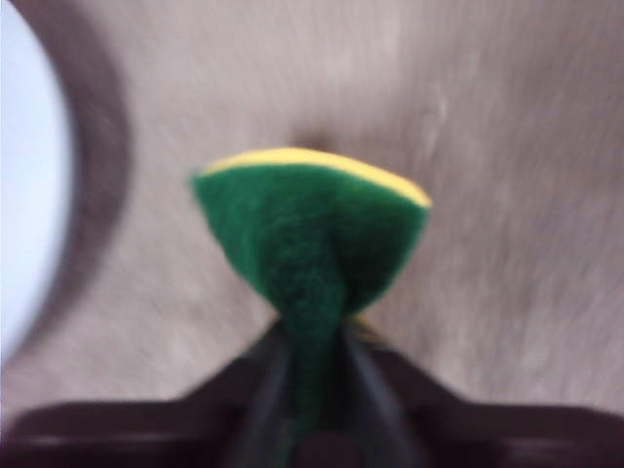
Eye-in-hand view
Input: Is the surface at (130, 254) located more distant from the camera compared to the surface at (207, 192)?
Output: yes
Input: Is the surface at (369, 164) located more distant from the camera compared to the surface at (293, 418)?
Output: yes
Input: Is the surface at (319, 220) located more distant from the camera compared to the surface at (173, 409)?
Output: yes
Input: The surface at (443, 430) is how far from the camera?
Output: 5.5 centimeters
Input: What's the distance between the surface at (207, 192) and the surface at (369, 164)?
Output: 6.2 centimeters
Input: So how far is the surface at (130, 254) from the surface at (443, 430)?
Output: 15.5 centimeters
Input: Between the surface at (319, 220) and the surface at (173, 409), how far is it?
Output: 8.6 centimeters
